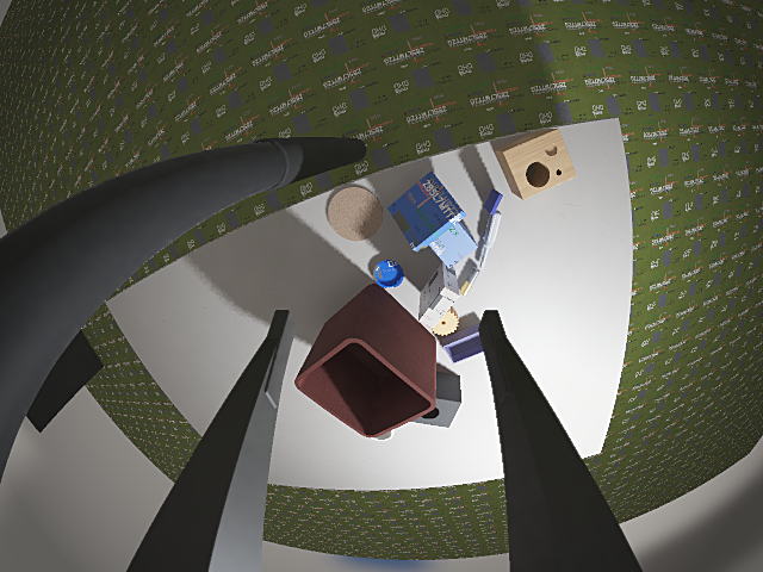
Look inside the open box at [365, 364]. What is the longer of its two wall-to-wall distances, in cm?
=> 16.2
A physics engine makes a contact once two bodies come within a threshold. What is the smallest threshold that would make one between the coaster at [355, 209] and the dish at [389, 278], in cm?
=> 4.4
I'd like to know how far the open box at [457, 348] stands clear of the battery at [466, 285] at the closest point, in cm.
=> 6.9
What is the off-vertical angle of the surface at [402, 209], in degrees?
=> 50
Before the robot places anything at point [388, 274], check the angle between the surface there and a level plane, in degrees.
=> 0
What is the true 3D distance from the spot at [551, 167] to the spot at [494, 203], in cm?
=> 9.7
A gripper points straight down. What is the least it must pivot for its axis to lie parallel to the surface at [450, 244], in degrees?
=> 90
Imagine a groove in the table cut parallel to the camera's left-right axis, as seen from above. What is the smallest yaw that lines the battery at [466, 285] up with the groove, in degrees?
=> 69
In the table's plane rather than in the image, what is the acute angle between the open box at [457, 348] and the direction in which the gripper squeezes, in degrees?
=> 31
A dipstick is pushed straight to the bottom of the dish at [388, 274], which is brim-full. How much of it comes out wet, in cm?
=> 0.6
